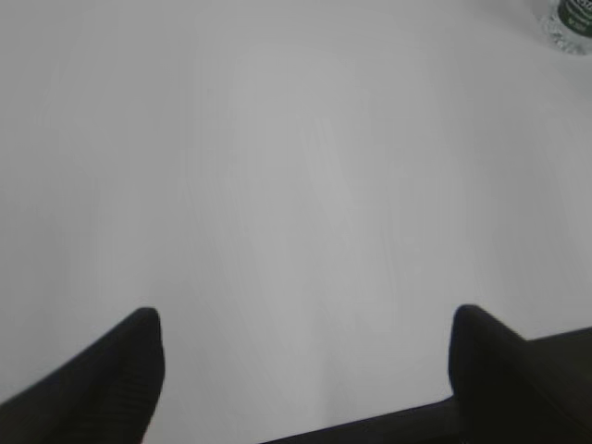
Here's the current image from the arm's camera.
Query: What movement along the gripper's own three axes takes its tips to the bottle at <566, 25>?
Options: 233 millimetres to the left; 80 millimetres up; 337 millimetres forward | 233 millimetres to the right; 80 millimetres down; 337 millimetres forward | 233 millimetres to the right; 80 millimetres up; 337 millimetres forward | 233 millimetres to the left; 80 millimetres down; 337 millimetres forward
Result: 233 millimetres to the right; 80 millimetres up; 337 millimetres forward
